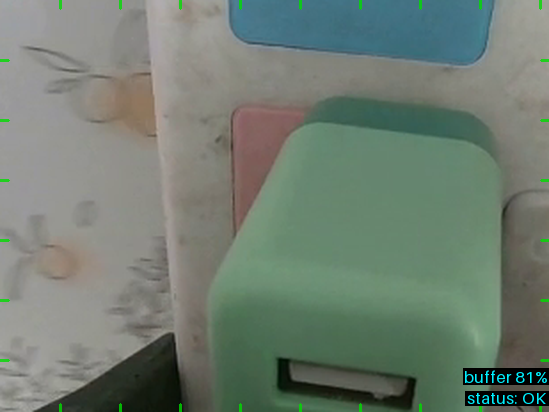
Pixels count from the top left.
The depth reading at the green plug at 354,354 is 58 mm.
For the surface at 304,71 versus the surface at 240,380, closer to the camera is the surface at 240,380.
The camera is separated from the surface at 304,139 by 81 mm.
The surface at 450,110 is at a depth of 93 mm.
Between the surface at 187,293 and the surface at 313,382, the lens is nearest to the surface at 313,382.
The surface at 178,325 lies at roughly 122 mm from the camera.
